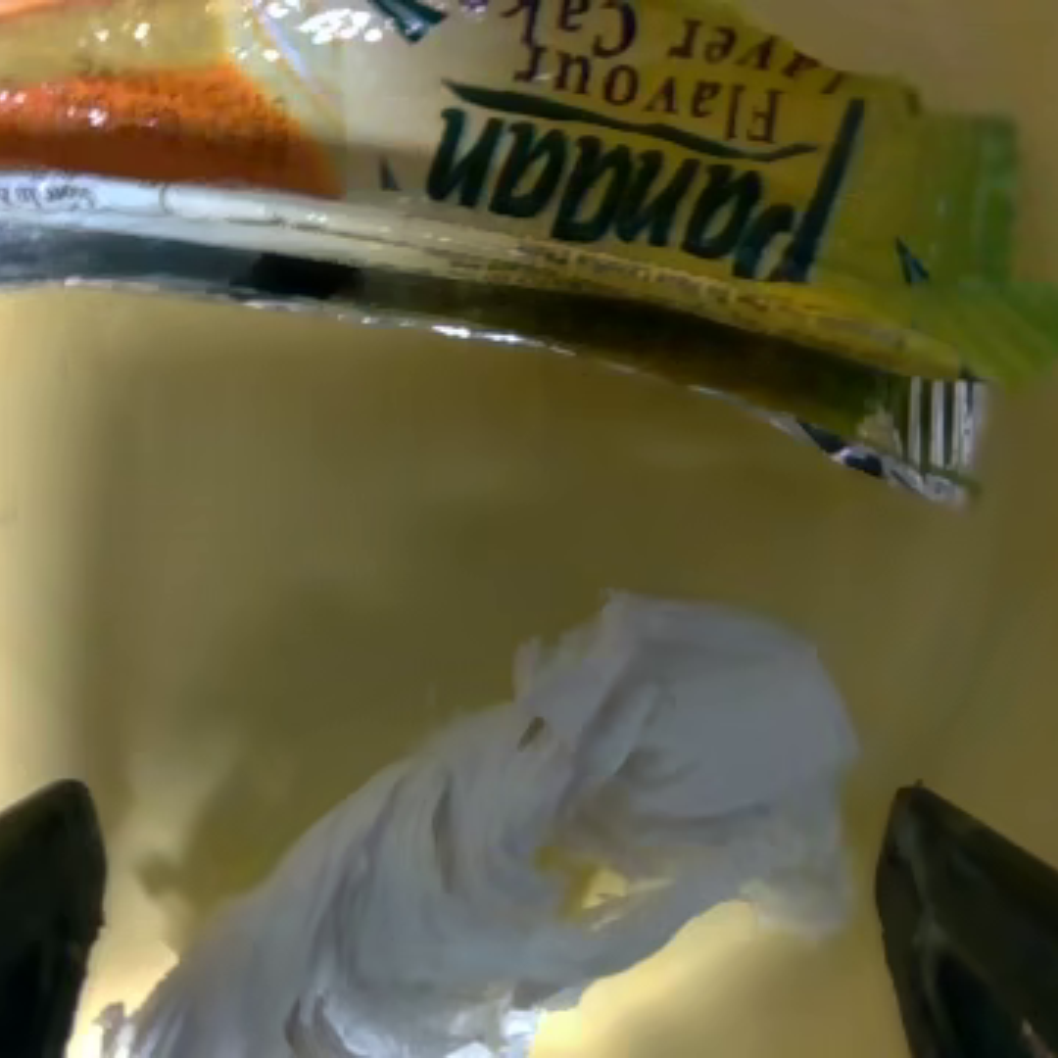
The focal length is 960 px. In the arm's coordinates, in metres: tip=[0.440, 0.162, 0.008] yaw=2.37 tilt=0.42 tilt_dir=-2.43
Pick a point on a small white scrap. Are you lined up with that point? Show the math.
Small white scrap: pixel (653, 768)
Where the gripper would land: (477, 874)
Error right in the image: about 0.017 m
Error up in the image: about 0.011 m
Image right, in the arm's axes = (cos(yaw), sin(yaw)) = (cos(2.37), sin(2.37)) = (-0.717, 0.697)
Image up, in the arm's axes = (-sin(yaw), cos(yaw)) = (-0.697, -0.717)
Move = error right * image right + error up * image up = 0.017 * (-0.717, 0.697) + 0.011 * (-0.697, -0.717) = (-0.020, 0.004) m
Target = tip + move = (0.440, 0.162) + (-0.020, 0.004) = (0.420, 0.166) m
Length of the move = sqrt((-0.020)^2 + 0.004^2) = 0.02040 m
Lined up (within 0.02 m)? 0.02040 >= 0.02, so no
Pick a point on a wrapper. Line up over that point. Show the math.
Wrapper: pixel (589, 177)
Where the gripper would land: (477, 874)
Error right in the image: about 0.009 m
Error up in the image: about 0.068 m
Image right, in the arm's axes = (cos(yaw), sin(yaw)) = (cos(2.37), sin(2.37)) = (-0.717, 0.697)
Image up, in the arm's axes = (-sin(yaw), cos(yaw)) = (-0.697, -0.717)
Move = error right * image right + error up * image up = 0.009 * (-0.717, 0.697) + 0.068 * (-0.697, -0.717) = (-0.054, -0.042) m
Target = tip + move = (0.440, 0.162) + (-0.054, -0.042) = (0.386, 0.120) m
Length of the move = sqrt((-0.054)^2 + (-0.042)^2) = 0.068 m
Lined up before the move (within 0.02 m)? 0.068 >= 0.02, so no
